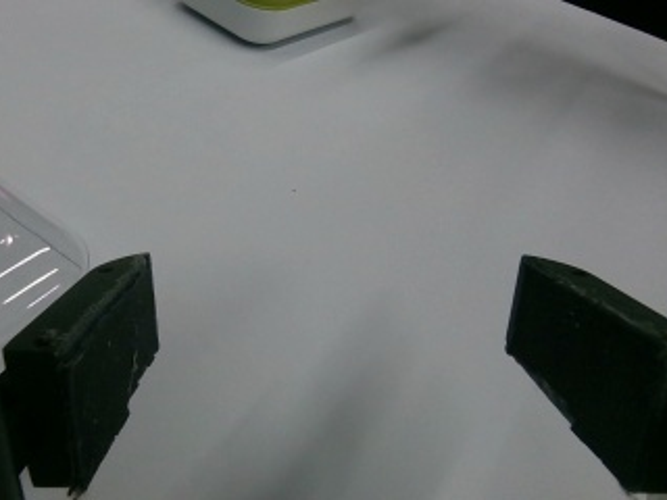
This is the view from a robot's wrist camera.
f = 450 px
The distance between the lens and the point at (x=103, y=428) is 7.2 cm.
The point at (x=290, y=459) has a depth from the camera of 14.4 cm.
As for the point at (x=376, y=138) and the point at (x=130, y=380), the farther away is the point at (x=376, y=138).
Seen from the camera, the point at (x=369, y=346) lies at a depth of 17.9 cm.
In camera coordinates, the point at (x=94, y=401) has a depth of 6.9 cm.
The distance between the lens and the point at (x=659, y=86) is 44.0 cm.
Measured in 3D, the distance from the point at (x=103, y=428) to the point at (x=369, y=346) is 12.0 cm.
Measured point to point, the point at (x=659, y=86) and the point at (x=290, y=459) are 48.1 cm apart.
